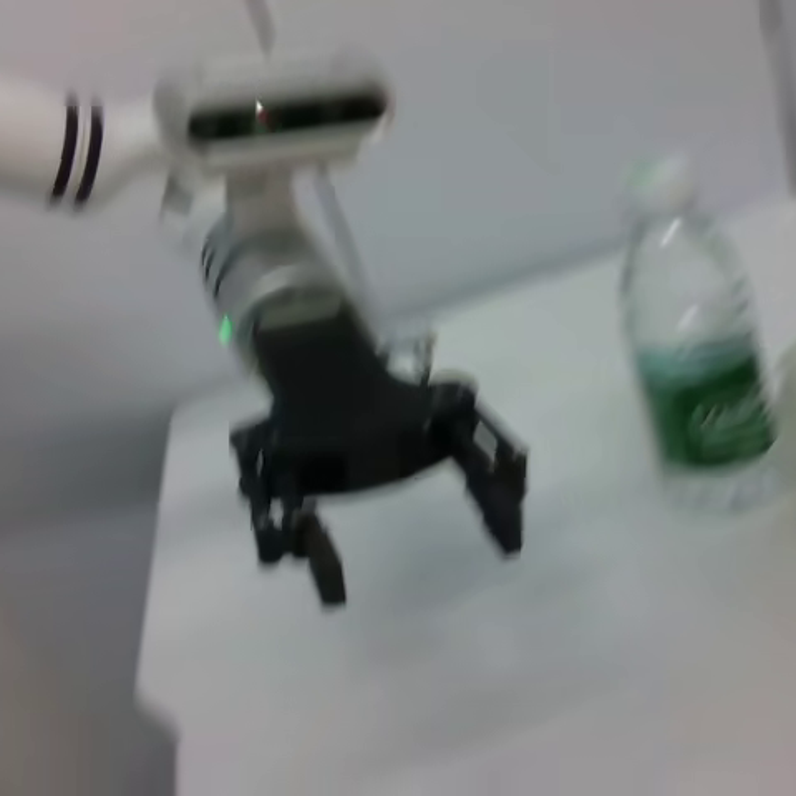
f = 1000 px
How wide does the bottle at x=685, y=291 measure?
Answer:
Around 5.8 centimeters.
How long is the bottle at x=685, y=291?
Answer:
Around 17.5 centimeters.
